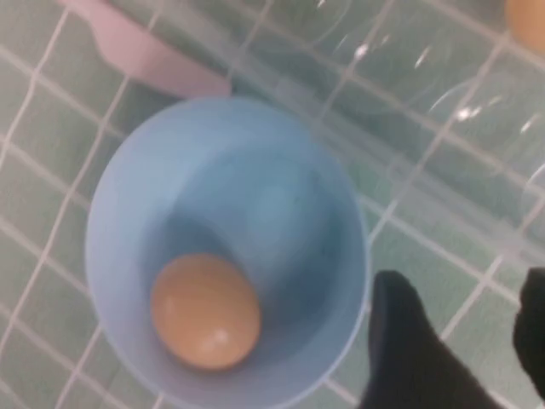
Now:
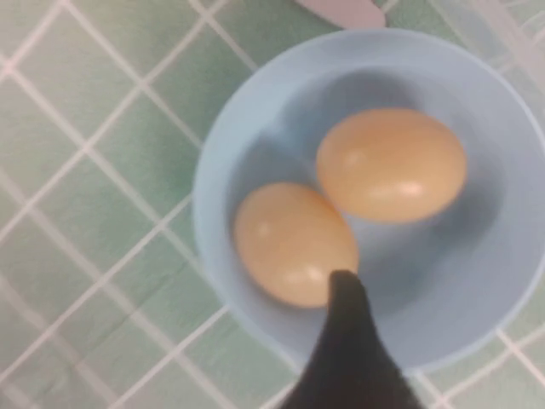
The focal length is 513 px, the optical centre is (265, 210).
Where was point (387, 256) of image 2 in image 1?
[294, 273]
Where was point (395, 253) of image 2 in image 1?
[300, 268]
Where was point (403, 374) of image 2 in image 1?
on the gripper
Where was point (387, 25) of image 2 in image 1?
[232, 77]
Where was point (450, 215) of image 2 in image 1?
[333, 222]
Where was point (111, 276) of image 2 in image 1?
[88, 343]
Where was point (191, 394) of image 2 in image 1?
out of view
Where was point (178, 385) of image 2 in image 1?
out of view
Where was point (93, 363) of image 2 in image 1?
out of view
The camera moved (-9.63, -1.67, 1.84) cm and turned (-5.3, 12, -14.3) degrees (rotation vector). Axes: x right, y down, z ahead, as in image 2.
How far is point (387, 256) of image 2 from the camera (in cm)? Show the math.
In image 1: (294, 273)
Lens distortion: small
Without the rotation = (294, 273) rotated by (5.3, -12, 14.3) degrees = (176, 218)
Shift in x = 176 - 387 = -211 px
Pixels from centre = 176 - 265 = -89 px
Depth = (focal length * move right - pixels from centre * move ahead) / shift = (513 * (-9.63) - (-89) * 1.84) / (-211) = (-4940.19 - (-163.76)) / (-211) = -4776.43 / (-211) = 22.6 cm
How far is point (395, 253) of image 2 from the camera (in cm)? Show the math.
In image 1: (300, 268)
Lens distortion: small
Without the rotation = (300, 268) rotated by (5.3, -12, 14.3) degrees = (184, 214)
Shift in x = 184 - 395 = -211 px
Pixels from centre = 184 - 265 = -81 px
Depth = (focal length * move right - pixels from centre * move ahead) / shift = (513 * (-9.63) - (-81) * 1.84) / (-211) = (-4940.19 - (-149.04)) / (-211) = -4791.15 / (-211) = 22.7 cm
